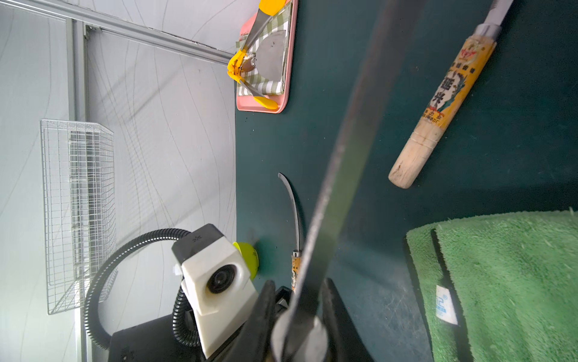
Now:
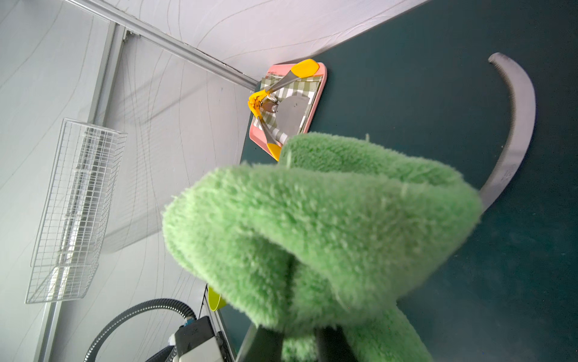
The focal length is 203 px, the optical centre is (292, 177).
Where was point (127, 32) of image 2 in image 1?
[87, 27]
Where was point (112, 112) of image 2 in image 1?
[93, 115]
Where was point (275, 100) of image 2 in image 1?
[253, 55]
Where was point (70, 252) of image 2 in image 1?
[87, 263]
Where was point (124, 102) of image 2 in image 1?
[102, 103]
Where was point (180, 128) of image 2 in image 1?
[166, 119]
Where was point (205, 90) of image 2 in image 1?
[183, 74]
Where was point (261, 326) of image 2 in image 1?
moved
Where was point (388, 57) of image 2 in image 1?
out of view
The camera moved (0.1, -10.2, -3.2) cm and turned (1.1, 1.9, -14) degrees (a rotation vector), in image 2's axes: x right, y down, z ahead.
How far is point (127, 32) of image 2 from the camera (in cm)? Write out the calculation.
Match in image 1: (87, 27)
Lens distortion: small, but non-square pixels can throw off triangulation
Depth by eye ≈ 54.8 cm
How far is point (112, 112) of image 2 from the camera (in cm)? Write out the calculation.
Match in image 1: (93, 115)
Lens distortion: small
Corrected for the turn = (93, 115) rotated by (-1.1, -1.9, 14) degrees = (102, 69)
Shift in y = 69 − 112 = -43 px
Pixels from centre = 69 − 177 = -108 px
Depth = (focal length × move down − pixels from centre × move ahead) / shift = (203 × (-10.2) − (-108) × (-3.2)) / (-43) = (-2070.6 − 345.6) / (-43) = -2416.2 / (-43) = 56.2 cm
